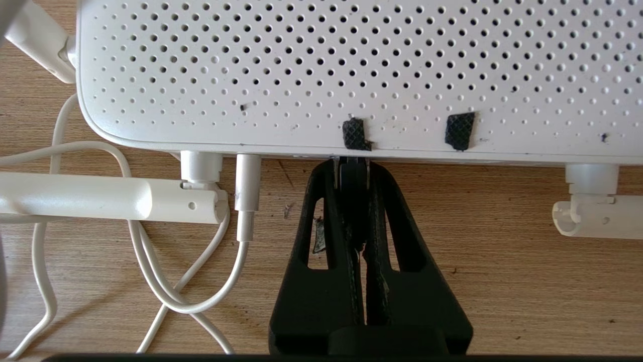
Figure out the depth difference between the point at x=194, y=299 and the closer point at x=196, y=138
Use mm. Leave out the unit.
45
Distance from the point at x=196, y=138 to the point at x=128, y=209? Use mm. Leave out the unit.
42
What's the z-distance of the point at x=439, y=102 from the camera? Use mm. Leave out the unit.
110
